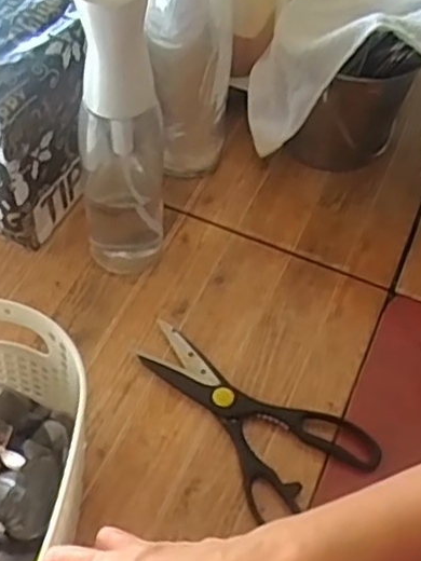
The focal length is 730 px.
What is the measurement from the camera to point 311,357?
61.5 centimetres

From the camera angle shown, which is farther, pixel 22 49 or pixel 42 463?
pixel 22 49

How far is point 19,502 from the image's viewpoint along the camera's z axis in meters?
0.431

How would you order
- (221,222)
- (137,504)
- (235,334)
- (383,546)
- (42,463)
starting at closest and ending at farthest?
1. (383,546)
2. (42,463)
3. (137,504)
4. (235,334)
5. (221,222)

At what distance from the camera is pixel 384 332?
0.654m

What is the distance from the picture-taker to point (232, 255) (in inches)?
26.55

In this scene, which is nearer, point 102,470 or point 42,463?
point 42,463

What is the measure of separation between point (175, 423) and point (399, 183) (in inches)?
13.42

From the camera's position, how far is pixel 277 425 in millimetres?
571

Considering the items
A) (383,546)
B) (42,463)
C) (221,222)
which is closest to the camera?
(383,546)

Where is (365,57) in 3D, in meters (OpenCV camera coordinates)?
(0.147, -0.213, 0.701)

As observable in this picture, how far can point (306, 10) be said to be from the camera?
0.677m

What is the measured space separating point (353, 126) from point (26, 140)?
30.1 cm

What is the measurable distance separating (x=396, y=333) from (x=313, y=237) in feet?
0.386

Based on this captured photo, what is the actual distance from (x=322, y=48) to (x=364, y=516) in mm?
412

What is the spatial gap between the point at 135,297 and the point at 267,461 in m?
0.187

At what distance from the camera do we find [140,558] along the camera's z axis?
0.344 m

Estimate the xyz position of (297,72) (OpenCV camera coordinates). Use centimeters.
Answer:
(7.7, -18.6, 65.4)

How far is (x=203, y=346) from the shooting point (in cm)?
61.5

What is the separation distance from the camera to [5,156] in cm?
55.8

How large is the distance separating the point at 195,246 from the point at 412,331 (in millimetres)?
206

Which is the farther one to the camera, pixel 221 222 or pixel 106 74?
pixel 221 222

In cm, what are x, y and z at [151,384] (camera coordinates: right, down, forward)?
(-4.8, 8.4, 58.8)
